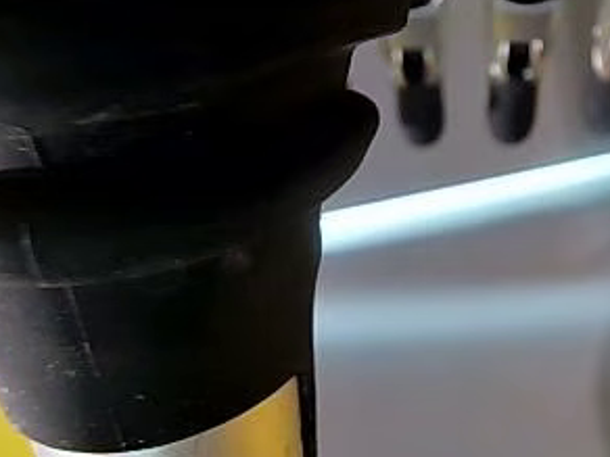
depth to point (278, 370) ... 3 inches.
point (182, 305) camera range ... 3 inches.
point (47, 447) distance from viewpoint ... 3 inches.
Euclidean distance point (235, 347) to point (47, 447) ... 1 inch.
sensor-to-point (235, 347) distance ... 3 inches.
